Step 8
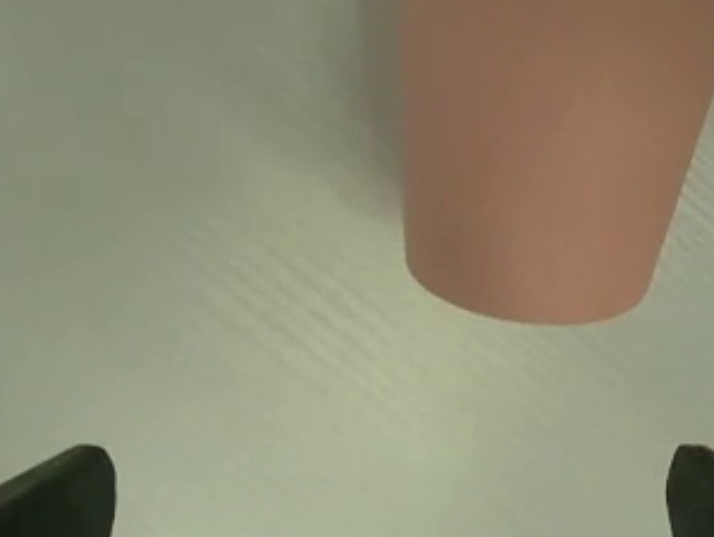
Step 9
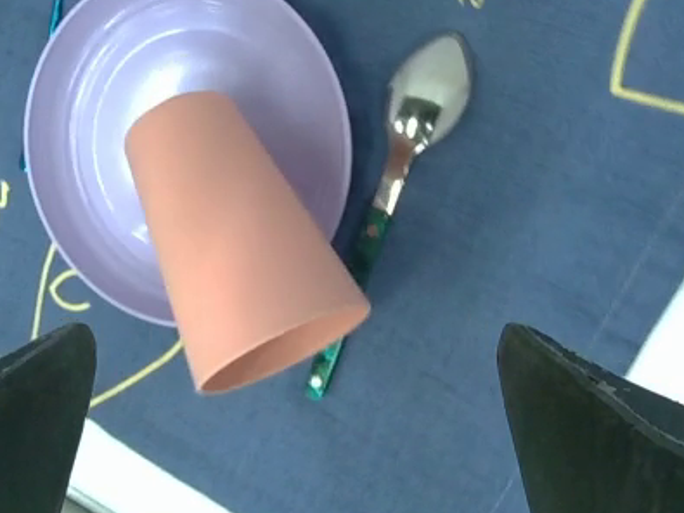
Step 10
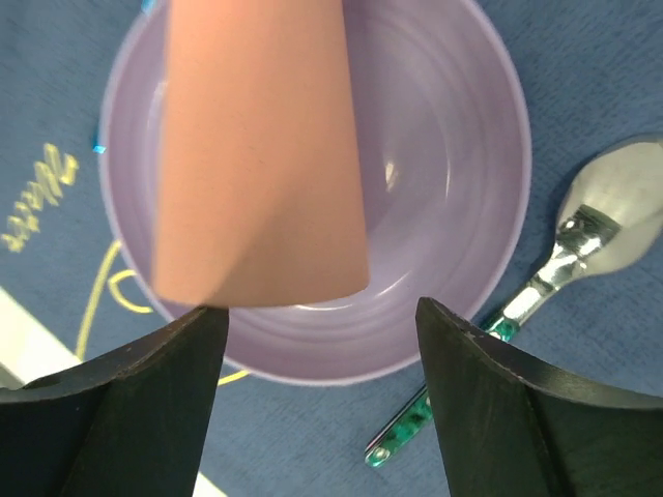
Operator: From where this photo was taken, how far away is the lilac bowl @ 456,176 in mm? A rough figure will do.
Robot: around 183 mm
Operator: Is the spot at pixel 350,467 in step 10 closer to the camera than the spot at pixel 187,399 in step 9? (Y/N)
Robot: Y
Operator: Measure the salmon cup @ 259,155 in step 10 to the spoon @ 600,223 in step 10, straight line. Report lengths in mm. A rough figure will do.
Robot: around 144 mm
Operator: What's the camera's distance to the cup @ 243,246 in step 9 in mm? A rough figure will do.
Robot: around 291 mm
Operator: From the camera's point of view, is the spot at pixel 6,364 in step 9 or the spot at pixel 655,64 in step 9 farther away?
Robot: the spot at pixel 655,64 in step 9
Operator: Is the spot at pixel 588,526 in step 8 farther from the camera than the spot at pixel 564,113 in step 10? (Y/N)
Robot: Y
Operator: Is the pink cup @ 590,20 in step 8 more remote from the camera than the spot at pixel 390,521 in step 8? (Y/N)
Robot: N
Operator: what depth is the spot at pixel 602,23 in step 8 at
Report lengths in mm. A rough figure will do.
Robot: around 170 mm
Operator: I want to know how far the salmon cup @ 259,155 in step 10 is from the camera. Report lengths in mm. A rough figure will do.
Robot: around 130 mm
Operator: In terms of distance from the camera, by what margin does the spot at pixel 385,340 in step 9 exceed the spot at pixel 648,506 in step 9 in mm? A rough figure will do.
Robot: around 287 mm
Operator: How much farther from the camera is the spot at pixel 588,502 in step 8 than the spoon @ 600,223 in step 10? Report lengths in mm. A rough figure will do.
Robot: 116 mm
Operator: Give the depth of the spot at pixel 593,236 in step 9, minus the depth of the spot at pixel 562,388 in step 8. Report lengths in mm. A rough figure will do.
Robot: 63 mm
